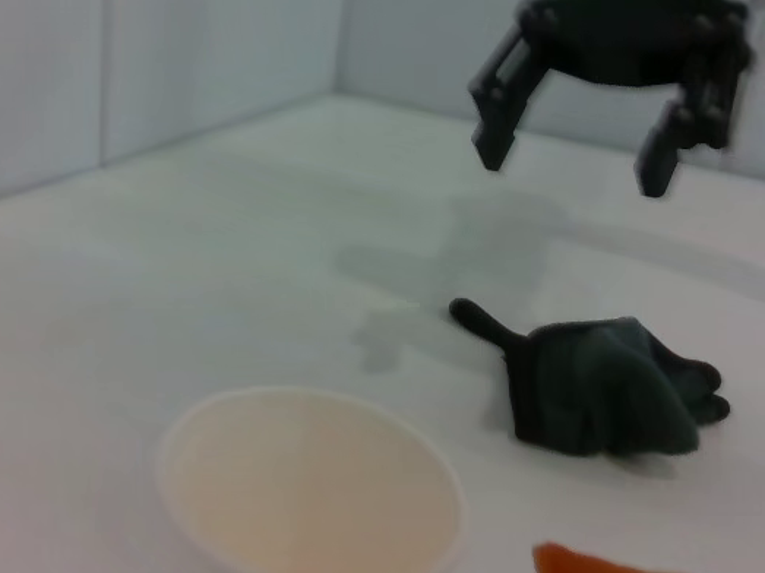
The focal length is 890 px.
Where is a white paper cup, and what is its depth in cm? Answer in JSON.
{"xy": [312, 491], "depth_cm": 33.1}
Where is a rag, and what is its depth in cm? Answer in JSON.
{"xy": [597, 389], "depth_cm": 37.3}
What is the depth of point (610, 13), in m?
0.37
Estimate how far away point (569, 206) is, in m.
0.67
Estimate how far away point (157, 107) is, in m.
0.69
